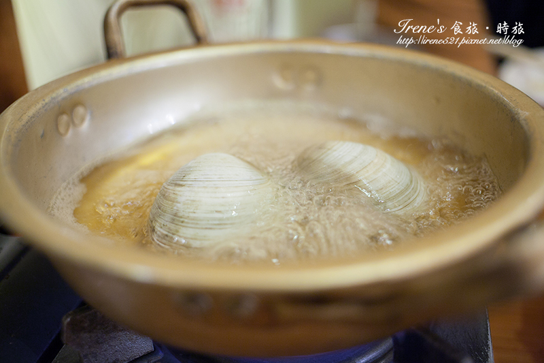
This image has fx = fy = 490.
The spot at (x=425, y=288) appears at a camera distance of 14.5 cm.
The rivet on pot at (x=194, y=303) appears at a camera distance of 15.0 cm.
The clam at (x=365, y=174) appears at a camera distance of 23.4 cm.
